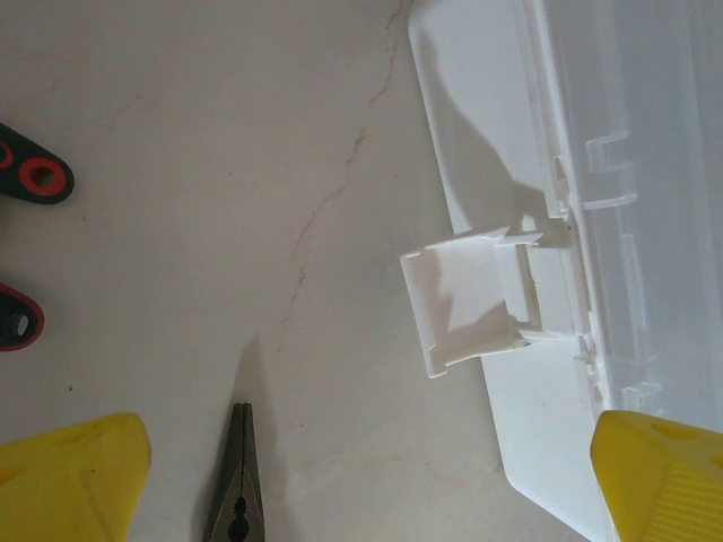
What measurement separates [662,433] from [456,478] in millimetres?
161

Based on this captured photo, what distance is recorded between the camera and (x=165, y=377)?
0.520ft

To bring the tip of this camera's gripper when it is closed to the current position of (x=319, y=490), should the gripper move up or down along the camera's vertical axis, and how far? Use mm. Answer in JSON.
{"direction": "down", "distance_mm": 59}

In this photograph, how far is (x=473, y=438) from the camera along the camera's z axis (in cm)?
22.4

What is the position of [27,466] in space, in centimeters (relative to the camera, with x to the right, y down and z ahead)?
(-5.3, 3.1, 7.0)

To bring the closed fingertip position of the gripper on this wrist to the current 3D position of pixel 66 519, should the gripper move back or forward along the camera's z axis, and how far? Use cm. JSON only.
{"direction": "back", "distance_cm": 2.3}

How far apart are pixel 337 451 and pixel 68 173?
144 mm

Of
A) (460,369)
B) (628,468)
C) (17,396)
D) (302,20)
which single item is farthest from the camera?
(460,369)

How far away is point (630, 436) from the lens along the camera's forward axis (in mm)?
81

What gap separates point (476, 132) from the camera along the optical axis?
17.2 cm

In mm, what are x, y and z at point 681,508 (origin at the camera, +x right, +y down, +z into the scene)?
(50, 37, 69)

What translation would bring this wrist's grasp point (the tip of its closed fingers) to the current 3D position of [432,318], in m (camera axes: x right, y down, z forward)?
(0.025, -0.017, 0.073)

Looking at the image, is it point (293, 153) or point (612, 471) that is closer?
point (612, 471)

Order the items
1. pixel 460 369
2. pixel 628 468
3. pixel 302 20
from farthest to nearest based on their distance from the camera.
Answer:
pixel 460 369 → pixel 302 20 → pixel 628 468

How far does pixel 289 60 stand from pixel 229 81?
2.6 centimetres

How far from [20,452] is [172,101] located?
0.399ft

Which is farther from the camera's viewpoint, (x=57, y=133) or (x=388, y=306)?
(x=388, y=306)

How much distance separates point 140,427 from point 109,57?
12.2cm

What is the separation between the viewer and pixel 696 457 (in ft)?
0.227

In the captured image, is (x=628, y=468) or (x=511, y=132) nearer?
(x=628, y=468)

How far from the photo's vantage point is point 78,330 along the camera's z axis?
0.146m

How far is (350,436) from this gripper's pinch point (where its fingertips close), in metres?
0.107

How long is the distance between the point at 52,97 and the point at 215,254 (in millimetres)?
70

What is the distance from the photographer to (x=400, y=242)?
0.199 metres

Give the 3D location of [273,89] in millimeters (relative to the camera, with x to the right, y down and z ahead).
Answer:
(-34, -70, 171)

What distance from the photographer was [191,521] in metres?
0.164

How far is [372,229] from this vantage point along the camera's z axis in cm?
19.3
